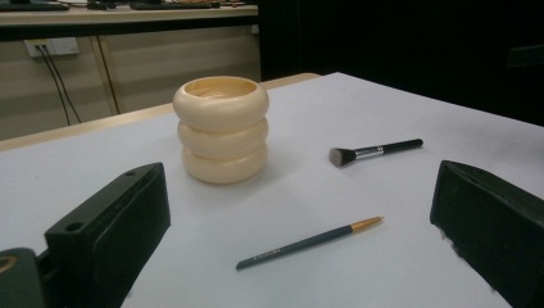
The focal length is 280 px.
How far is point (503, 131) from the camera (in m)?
0.45
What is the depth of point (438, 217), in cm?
8.8
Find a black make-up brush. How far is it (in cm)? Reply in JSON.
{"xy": [374, 150], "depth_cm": 36.8}
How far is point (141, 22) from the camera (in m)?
1.02
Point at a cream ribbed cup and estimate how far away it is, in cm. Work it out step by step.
Location: (221, 128)
Endpoints: (177, 129), (267, 129)
Apparent span = 267 - 177 = 90 px
True span: about 9.6 cm
Depth = focal length * true span / apparent span = 280 * 9.6 / 90 = 29.9 cm
